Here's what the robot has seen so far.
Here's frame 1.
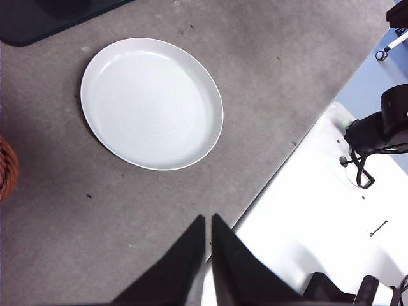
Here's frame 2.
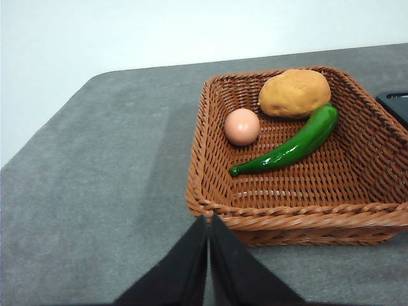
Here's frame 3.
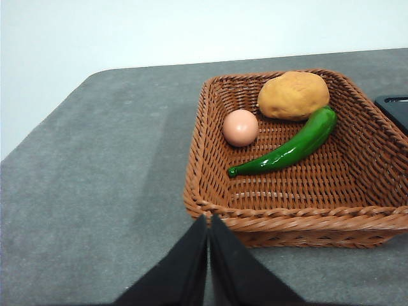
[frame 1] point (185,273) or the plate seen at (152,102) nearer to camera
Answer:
Point (185,273)
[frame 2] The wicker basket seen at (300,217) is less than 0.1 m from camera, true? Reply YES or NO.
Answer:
NO
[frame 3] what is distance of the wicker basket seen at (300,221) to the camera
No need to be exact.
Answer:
0.19 m
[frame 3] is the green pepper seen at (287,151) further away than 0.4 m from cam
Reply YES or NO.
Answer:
NO
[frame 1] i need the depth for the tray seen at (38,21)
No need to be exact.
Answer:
0.35 m
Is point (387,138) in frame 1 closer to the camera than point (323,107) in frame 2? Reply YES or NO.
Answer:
NO
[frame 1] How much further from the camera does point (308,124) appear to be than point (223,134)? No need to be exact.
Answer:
0.08 m
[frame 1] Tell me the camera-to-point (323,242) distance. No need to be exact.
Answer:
0.44 m
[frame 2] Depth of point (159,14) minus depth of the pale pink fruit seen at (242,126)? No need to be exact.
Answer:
0.30 m
